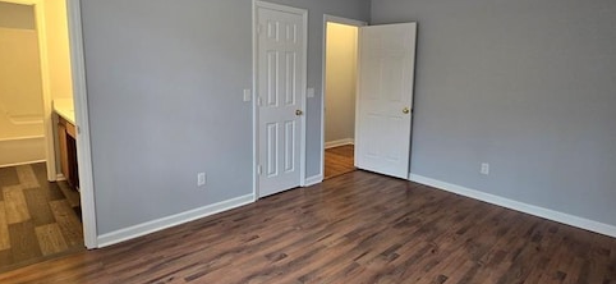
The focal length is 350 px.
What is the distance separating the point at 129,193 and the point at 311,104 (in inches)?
83.0

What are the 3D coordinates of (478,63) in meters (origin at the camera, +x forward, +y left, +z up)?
(3.68, -1.84, 0.85)

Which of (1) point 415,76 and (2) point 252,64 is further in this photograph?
(1) point 415,76

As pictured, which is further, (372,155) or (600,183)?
(372,155)

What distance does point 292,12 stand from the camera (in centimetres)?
367

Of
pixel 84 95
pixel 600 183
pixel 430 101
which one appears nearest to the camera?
pixel 84 95

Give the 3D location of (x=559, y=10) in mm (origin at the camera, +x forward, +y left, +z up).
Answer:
(3075, -2303, 1201)

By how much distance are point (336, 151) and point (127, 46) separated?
4074 millimetres

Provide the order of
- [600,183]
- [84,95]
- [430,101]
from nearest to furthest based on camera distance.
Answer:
[84,95] < [600,183] < [430,101]

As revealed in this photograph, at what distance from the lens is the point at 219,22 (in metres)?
3.13

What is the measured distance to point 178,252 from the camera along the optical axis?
108 inches

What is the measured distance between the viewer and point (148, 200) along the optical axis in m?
2.99

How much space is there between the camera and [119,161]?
2.79 meters

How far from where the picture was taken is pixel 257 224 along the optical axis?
323 centimetres

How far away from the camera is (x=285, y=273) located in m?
2.48

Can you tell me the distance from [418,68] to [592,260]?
2505 millimetres

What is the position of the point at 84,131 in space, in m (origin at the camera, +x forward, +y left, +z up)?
(2.59, 1.59, 0.08)

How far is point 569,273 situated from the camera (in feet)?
8.09

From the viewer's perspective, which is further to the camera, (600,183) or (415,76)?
(415,76)

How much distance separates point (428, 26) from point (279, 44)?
1789mm

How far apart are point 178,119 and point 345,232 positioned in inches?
68.0

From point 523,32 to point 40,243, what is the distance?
15.0 feet

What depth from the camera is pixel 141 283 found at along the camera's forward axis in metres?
2.35
